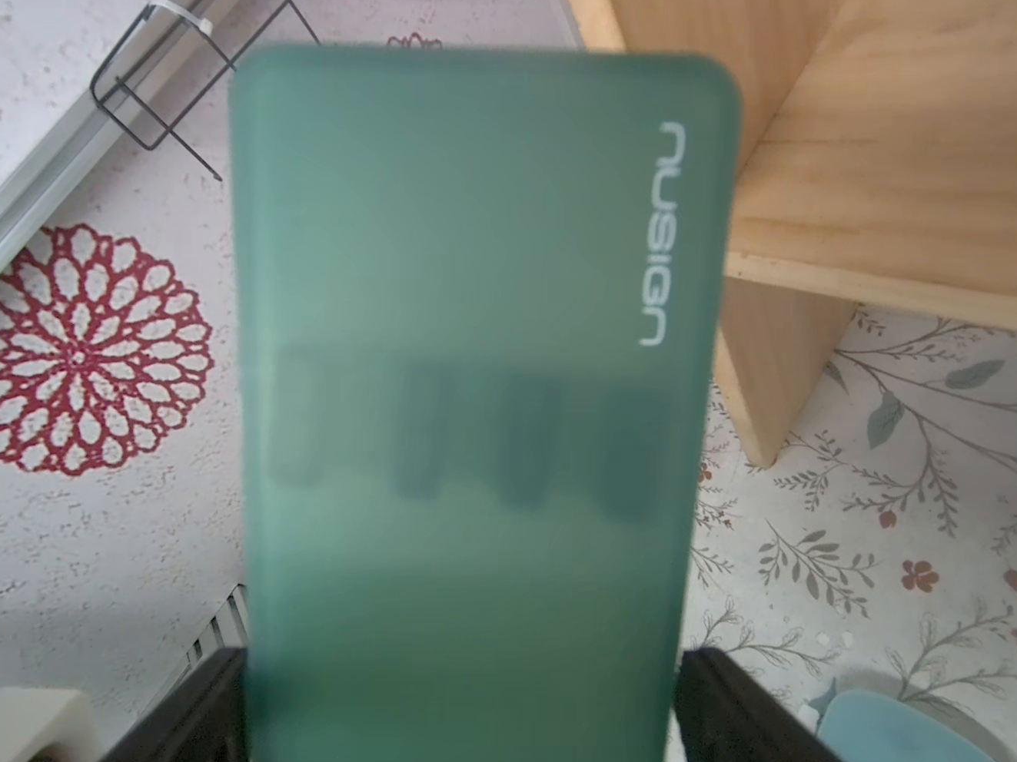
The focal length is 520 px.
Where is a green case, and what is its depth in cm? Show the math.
Location: (481, 208)
Edge pixels: (244, 451), (699, 451)
Apparent size = 699 - 244 = 455 px
Real size ≈ 7.2 cm
Depth = focal length × real size / apparent size = 520 × 7.2 / 455 = 8.2 cm
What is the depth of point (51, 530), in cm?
47.5
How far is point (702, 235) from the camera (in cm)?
7.4
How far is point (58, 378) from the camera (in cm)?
43.7
